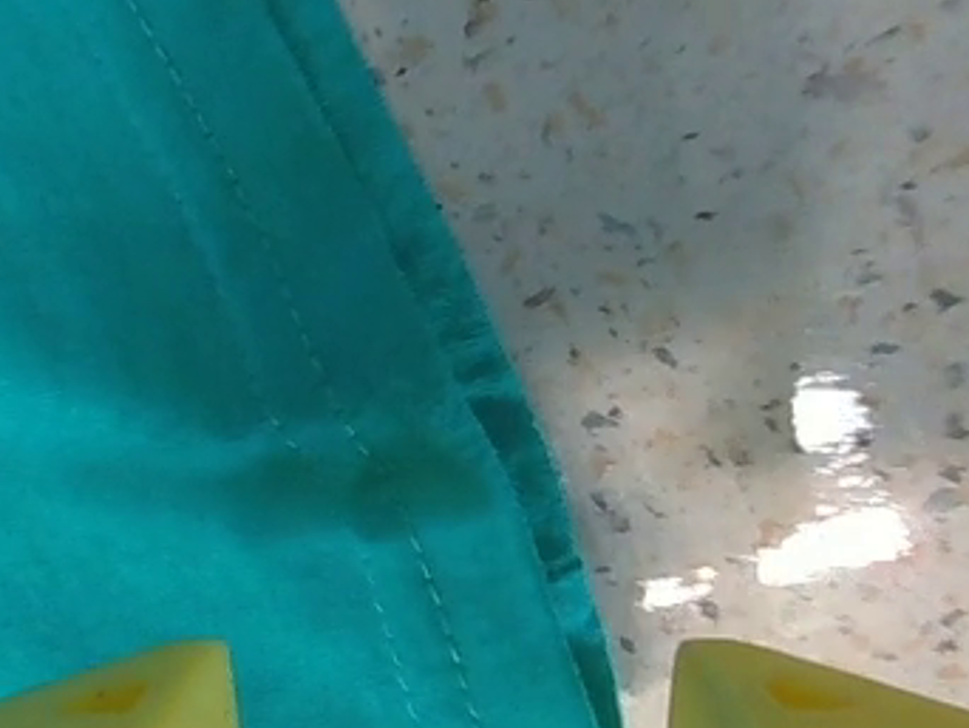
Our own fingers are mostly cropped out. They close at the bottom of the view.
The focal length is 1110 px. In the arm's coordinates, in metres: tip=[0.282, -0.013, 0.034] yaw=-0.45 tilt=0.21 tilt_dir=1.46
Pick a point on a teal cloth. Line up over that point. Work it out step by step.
Teal cloth: at (7, 321)
Where the gripper would land: (464, 567)
Offset right in the picture ≈ -0.046 m
Offset up in the picture ≈ 0.026 m
Picture right, in the arm's axes = (cos(yaw), sin(yaw)) = (cos(-0.45), sin(-0.45)) = (0.900, -0.435)
Picture up, in the arm's axes = (-sin(yaw), cos(yaw)) = (0.435, 0.900)
Move = offset right * picture right + offset up * picture up = -0.046 * (0.900, -0.435) + 0.026 * (0.435, 0.900) = (-0.030, 0.043) m
New position = tip + move = (0.282, -0.013) + (-0.030, 0.043) = (0.252, 0.030) m
Distance to move = sqrt((-0.030)^2 + 0.043^2) = 0.052 m
Lined up to begin with (within 0.02 m)? 0.052 >= 0.02, so no
